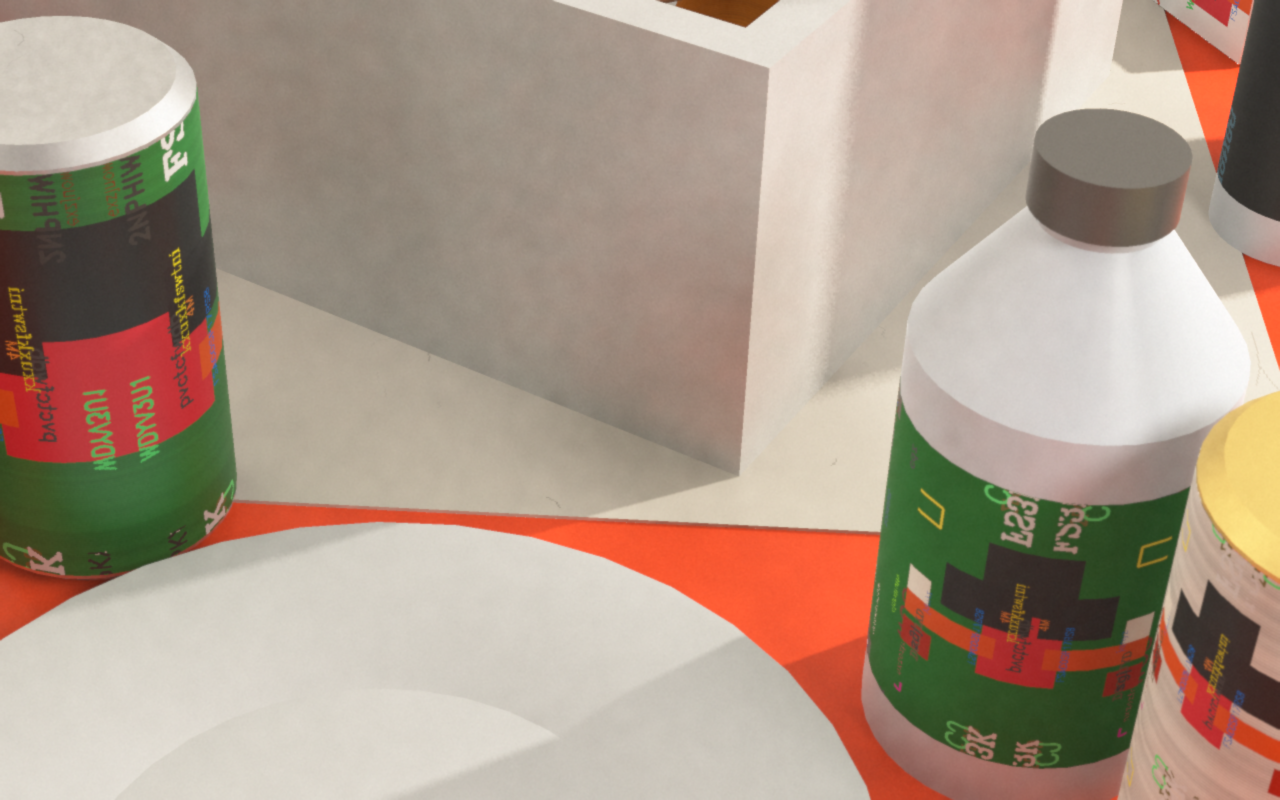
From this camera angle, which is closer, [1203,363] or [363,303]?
[1203,363]

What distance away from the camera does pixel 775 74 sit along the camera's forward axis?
50.7 centimetres

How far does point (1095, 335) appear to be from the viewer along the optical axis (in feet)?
1.39

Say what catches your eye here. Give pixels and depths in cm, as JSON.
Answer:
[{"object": "bottle", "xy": [1046, 473], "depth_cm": 42.9}]

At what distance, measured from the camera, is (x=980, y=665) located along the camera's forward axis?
0.46 m

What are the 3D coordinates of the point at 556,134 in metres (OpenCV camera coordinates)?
(-0.021, -0.066, 0.548)

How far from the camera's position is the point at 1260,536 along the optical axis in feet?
1.24

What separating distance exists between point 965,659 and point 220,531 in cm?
19.6

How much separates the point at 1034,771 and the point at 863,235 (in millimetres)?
174

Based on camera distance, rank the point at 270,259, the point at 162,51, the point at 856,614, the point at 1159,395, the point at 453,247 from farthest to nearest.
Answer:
the point at 270,259 > the point at 453,247 > the point at 856,614 > the point at 162,51 > the point at 1159,395

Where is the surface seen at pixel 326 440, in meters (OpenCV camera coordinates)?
(-0.083, 0.011, 0.582)

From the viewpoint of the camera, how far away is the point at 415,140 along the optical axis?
57.5cm

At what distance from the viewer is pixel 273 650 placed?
50.8cm

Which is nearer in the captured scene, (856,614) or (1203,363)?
(1203,363)

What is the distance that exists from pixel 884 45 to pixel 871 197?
4.7cm

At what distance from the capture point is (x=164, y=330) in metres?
0.50

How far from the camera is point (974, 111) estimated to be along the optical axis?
642 millimetres

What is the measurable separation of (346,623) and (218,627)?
0.03 metres
